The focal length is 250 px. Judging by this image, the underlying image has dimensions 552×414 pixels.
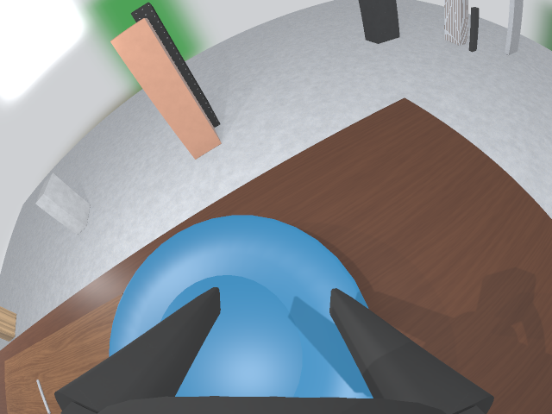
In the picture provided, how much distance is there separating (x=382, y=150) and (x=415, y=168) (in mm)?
42

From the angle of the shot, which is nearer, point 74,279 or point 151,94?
point 151,94

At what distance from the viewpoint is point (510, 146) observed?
2.906ft

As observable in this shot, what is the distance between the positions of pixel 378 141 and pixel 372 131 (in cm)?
1.8

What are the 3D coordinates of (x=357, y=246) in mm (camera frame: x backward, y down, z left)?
(-197, 33, -68)

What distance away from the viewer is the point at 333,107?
57.66 inches

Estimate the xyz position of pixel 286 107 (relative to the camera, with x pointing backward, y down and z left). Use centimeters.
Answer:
(-161.8, -69.5, -7.5)

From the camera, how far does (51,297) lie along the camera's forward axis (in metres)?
1.38

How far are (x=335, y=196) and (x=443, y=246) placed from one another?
0.367 ft

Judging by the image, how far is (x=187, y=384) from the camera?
0.16m

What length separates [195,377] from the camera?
16.5 centimetres

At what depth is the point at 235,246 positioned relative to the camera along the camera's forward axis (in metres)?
0.22

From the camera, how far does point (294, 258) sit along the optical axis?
191 mm

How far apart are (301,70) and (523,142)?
178.7 centimetres

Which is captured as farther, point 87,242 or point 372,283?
point 87,242

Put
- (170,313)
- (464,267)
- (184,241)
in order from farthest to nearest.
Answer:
(184,241) → (170,313) → (464,267)

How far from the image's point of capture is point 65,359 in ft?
0.69

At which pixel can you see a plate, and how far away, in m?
(258,313), 0.185 m
